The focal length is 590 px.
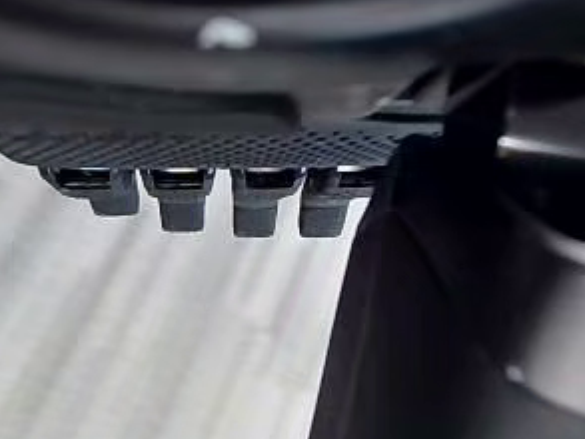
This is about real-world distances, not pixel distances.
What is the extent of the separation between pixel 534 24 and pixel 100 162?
2.70 inches

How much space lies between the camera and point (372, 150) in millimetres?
82

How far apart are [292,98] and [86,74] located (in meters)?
0.020

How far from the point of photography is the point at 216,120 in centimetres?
6.6

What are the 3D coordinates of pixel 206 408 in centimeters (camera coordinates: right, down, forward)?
(-15.7, 34.4, 105.6)

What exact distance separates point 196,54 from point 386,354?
0.033m

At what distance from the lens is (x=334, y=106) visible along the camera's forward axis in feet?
0.205

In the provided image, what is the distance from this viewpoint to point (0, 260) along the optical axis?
0.721 meters

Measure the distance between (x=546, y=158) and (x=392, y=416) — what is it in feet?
0.087

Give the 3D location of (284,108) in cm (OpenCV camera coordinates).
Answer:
(-0.1, -1.1, 6.2)

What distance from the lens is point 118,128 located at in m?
0.069

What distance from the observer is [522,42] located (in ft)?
0.176

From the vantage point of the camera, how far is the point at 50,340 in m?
0.784

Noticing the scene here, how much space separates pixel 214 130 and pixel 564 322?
0.041 metres

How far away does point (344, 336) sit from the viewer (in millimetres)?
67

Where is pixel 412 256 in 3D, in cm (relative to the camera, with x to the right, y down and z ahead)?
(1.1, 0.4, 5.7)

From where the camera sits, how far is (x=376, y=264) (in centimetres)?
6.2
